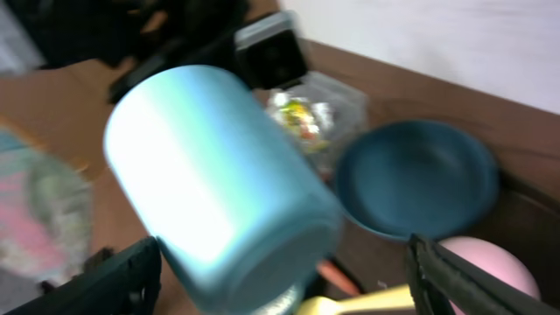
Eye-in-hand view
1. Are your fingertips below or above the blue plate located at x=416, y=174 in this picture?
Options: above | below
below
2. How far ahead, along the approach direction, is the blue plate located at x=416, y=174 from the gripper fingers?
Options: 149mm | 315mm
315mm
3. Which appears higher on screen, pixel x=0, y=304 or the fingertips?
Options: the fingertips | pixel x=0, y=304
the fingertips
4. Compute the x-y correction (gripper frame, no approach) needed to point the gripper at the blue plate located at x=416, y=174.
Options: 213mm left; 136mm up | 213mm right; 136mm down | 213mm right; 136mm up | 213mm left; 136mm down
213mm right; 136mm down
